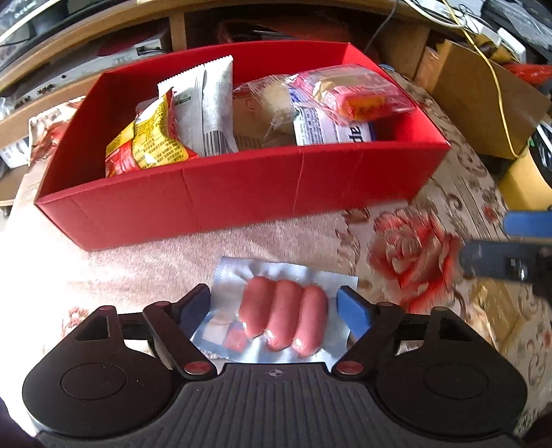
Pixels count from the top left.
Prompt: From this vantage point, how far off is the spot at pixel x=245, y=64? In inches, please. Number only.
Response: 9.1

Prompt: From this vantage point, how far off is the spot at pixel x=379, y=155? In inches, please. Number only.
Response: 5.5

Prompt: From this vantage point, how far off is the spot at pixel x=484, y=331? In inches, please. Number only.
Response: 5.8

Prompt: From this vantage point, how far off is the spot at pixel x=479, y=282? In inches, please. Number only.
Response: 6.4

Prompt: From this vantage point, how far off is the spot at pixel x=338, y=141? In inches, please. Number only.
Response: 6.8

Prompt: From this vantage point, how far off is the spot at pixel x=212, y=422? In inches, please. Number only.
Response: 1.6

